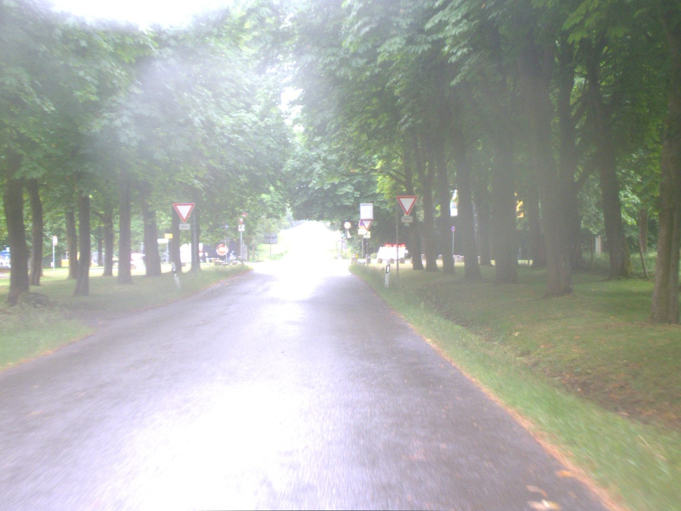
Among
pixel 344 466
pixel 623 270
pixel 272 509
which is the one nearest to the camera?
pixel 272 509

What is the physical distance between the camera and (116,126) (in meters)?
33.3

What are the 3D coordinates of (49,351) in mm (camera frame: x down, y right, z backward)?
(1419, -4336, -21665)

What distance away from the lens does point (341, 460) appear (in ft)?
32.4

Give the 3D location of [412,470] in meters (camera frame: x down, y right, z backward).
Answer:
(1.41, 0.47, -9.63)

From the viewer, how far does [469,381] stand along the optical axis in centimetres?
1541

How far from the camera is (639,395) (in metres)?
17.7

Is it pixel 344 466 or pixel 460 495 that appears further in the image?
pixel 344 466

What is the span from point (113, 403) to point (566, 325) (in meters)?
15.1

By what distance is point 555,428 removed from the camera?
37.8 feet

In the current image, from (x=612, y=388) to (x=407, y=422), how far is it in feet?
23.0

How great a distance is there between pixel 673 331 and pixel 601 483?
51.7 ft

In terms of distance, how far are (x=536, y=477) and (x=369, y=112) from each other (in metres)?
39.5

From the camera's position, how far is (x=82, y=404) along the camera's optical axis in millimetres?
13510

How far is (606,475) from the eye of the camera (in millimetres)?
9436

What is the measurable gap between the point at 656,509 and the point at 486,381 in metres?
7.62

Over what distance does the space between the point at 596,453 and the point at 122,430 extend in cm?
385

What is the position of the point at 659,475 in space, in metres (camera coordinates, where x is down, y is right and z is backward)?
(1.32, 1.93, -8.88)

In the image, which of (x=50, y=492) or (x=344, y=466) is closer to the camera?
(x=50, y=492)

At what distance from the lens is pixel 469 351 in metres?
19.0

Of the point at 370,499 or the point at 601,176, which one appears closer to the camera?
the point at 370,499

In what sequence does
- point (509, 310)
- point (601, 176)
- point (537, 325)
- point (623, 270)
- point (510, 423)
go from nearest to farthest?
point (510, 423) → point (537, 325) → point (509, 310) → point (623, 270) → point (601, 176)

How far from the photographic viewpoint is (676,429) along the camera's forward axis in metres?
14.5
